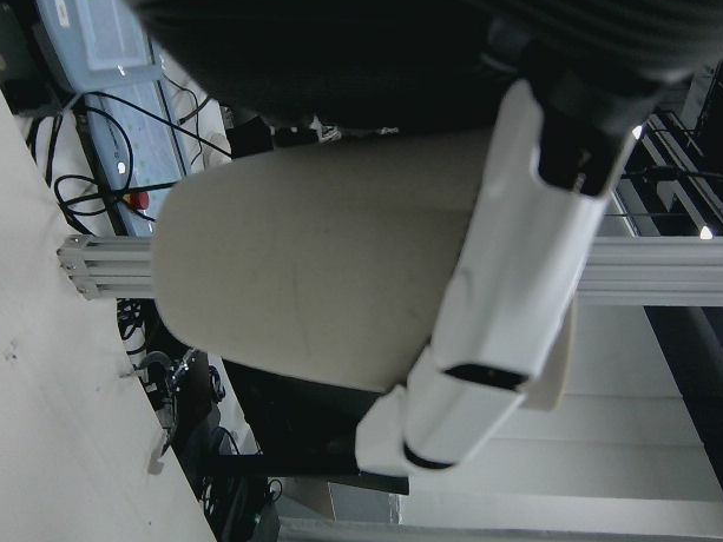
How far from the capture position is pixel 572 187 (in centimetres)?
7.2

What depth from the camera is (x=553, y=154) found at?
0.232ft

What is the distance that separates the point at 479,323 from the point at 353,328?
35 mm

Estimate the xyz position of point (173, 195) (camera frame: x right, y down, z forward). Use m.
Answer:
(-0.049, -0.020, 0.141)

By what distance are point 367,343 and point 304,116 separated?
4.6cm

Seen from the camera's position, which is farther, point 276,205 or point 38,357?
point 38,357

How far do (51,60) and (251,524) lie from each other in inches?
40.00

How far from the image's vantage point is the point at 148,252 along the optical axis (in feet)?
1.759

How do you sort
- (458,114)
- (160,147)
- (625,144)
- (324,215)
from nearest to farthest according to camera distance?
(625,144) < (458,114) < (324,215) < (160,147)

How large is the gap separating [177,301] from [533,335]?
0.292ft

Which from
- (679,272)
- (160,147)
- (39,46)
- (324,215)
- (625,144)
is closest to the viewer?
(625,144)

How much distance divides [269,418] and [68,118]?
65.9 cm

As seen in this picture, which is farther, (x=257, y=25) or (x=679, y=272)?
(x=679, y=272)

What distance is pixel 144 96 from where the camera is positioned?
791 mm

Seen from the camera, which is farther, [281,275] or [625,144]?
[281,275]

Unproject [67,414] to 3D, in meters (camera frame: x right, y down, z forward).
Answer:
(-0.304, 0.148, 0.564)

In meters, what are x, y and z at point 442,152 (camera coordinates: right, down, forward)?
(0.017, -0.024, 0.111)

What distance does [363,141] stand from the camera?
12.4 cm

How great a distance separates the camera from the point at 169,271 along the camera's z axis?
0.135 metres

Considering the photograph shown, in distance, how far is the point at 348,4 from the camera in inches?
2.75

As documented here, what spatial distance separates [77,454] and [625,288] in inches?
22.80

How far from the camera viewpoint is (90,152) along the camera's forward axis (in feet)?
2.244

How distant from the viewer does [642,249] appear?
487 millimetres
